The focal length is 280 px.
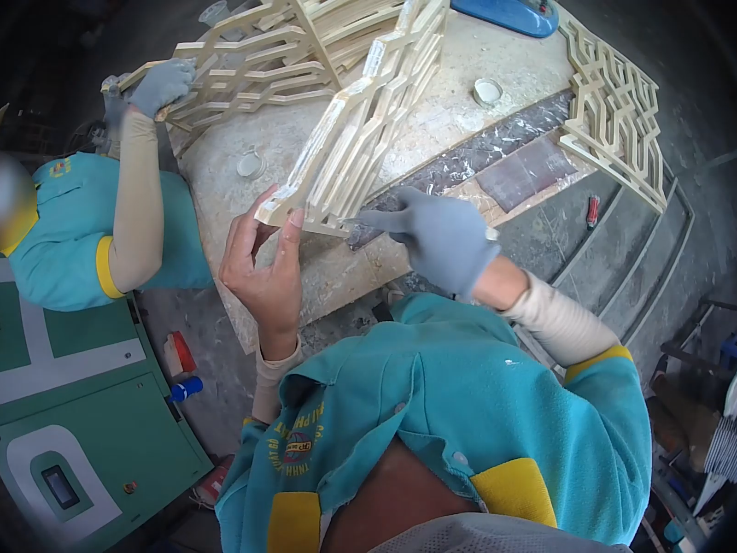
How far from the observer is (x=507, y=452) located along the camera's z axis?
0.149 meters

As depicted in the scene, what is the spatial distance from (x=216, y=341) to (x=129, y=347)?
0.653m

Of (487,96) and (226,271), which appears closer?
(226,271)

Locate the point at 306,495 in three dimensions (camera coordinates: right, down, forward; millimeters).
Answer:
(-38, 139, 136)

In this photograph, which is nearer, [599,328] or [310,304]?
[599,328]

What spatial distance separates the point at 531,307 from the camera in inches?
9.28

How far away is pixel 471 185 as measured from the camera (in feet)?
1.618

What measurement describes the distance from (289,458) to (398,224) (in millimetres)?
245

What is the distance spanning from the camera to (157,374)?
145.4cm

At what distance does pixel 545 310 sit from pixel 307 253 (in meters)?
0.462

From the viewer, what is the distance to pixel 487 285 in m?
0.237

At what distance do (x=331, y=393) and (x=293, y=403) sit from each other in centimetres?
5.4

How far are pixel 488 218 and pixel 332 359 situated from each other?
375 mm

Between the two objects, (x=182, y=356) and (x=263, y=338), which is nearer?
(x=263, y=338)

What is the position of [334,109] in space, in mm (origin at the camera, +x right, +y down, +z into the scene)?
(-30, -153, 225)

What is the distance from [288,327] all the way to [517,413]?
0.712 ft

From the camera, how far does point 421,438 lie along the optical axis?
0.167 meters

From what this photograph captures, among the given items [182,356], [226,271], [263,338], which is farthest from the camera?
[182,356]

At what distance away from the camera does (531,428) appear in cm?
16.1

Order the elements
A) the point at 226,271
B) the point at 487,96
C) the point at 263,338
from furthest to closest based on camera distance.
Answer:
the point at 487,96, the point at 263,338, the point at 226,271

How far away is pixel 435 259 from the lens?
0.816ft

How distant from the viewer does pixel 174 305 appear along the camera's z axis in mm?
1659

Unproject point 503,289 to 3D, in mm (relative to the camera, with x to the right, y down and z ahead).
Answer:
(124, 11, 239)
